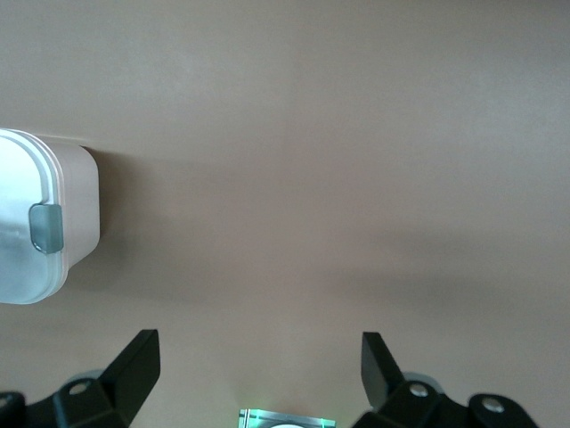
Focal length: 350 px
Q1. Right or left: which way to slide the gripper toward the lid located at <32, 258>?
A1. left

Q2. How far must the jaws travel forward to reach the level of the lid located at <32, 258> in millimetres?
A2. 295

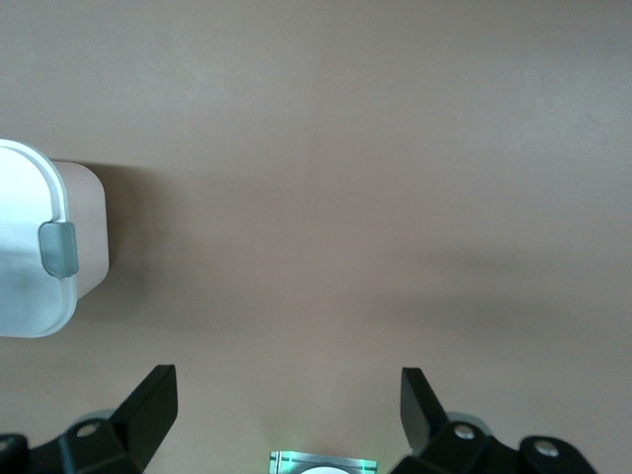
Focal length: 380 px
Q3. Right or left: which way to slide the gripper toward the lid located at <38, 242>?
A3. left

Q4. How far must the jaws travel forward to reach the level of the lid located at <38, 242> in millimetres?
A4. 290

